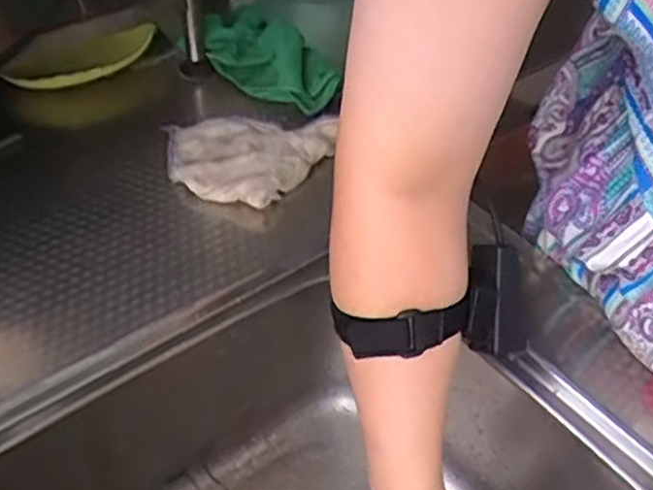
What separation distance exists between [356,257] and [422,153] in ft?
0.23

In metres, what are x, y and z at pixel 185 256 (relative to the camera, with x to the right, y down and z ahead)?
(-0.114, 0.009, 0.562)

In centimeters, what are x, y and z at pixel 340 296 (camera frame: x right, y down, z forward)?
(0.8, 3.0, 40.2)

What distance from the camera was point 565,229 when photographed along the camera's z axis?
1.522 feet

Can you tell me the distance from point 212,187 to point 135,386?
7.33 inches

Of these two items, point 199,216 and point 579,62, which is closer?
point 579,62

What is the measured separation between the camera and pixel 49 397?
0.47m

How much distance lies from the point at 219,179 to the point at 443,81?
0.32 m

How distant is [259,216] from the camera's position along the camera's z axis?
60.3cm

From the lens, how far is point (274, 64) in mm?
760

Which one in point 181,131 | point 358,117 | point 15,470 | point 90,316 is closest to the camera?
point 358,117

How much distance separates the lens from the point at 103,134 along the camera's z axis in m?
0.72

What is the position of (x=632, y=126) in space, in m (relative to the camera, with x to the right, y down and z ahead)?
(0.180, -0.070, 0.410)

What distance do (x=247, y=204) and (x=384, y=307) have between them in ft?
0.79

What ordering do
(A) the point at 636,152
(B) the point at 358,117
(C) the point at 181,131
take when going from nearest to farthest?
(B) the point at 358,117, (A) the point at 636,152, (C) the point at 181,131

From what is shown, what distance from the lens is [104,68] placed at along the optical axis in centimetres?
72.2

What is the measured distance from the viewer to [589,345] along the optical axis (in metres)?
0.52

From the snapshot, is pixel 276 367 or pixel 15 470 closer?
pixel 15 470

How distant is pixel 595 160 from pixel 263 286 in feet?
0.85

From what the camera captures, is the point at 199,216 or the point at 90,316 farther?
the point at 199,216

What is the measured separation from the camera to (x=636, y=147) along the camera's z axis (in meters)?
0.41

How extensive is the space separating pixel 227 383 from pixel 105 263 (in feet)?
0.45

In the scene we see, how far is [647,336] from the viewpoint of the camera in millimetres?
452
